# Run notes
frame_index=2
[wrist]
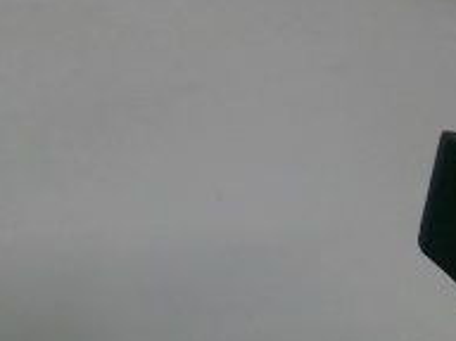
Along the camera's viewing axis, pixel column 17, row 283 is 0.190 m out.
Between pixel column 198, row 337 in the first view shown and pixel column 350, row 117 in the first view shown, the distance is 0.181 m.
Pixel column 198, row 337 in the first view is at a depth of 0.203 m.
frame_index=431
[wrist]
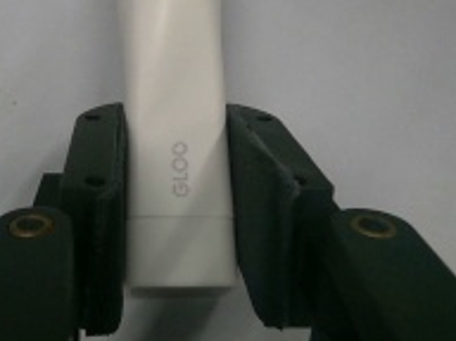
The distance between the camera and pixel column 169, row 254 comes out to 0.082 m.
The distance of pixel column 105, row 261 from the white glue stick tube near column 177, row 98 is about 0.032 m.
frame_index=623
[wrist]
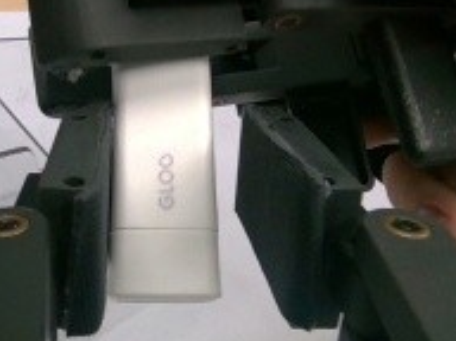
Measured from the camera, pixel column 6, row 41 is 0.196 m away.
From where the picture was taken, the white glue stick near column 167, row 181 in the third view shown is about 0.094 m away.
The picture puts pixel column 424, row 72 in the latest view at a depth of 0.107 m.
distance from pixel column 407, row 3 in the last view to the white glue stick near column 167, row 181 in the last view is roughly 0.056 m
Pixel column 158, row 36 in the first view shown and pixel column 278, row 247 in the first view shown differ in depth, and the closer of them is pixel column 278, row 247 in the first view shown.
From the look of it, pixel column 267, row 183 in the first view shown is 0.269 m from the camera.
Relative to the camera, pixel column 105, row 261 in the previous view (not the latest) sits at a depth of 0.072 m.
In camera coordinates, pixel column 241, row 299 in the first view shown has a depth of 0.221 m.
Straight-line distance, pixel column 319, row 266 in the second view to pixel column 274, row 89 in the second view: 0.066 m.
